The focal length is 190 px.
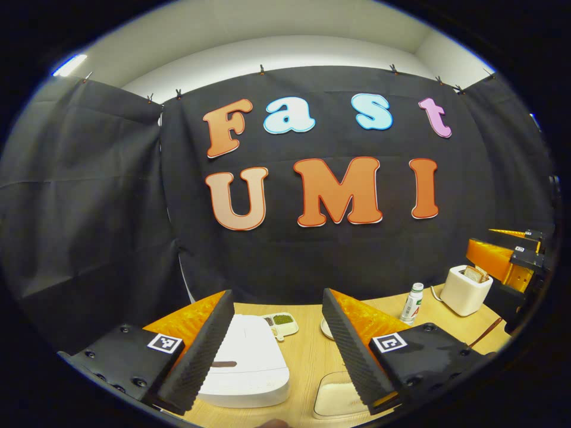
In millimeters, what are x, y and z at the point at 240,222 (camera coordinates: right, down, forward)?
(-206, 42, 855)

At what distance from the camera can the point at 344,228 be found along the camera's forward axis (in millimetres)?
754

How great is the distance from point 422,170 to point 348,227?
0.44 metres

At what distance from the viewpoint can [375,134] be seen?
2.242 ft

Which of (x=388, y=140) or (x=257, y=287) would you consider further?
(x=257, y=287)

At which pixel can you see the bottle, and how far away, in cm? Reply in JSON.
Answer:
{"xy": [411, 303], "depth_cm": 43.7}

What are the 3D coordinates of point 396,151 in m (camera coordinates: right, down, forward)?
(0.474, -0.300, 0.667)

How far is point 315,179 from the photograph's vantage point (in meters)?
0.76

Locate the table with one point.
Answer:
(311,362)

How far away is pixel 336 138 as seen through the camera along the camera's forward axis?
72.5 centimetres

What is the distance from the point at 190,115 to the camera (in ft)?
2.85

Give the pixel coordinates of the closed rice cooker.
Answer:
(246,365)

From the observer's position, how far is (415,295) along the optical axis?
0.43m

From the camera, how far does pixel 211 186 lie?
0.87m

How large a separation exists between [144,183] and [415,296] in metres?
1.27

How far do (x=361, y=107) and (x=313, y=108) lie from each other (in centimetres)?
22.8

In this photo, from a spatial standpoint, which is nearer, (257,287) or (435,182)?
(435,182)

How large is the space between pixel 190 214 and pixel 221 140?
471 mm

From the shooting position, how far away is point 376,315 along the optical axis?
0.09m
